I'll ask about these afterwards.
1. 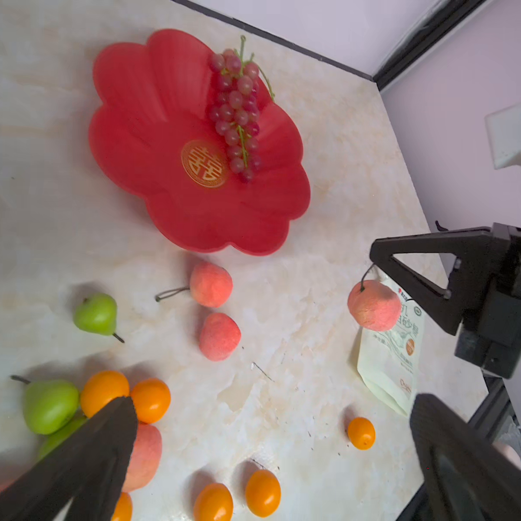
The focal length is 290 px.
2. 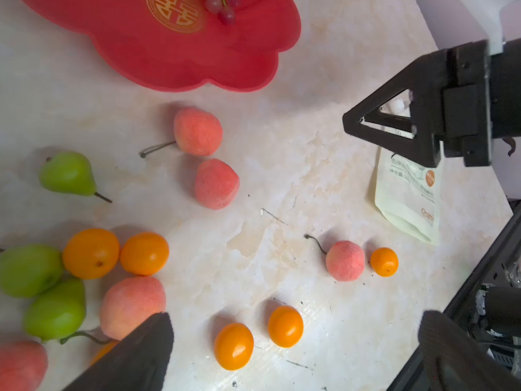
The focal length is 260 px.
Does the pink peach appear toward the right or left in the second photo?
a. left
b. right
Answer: b. right
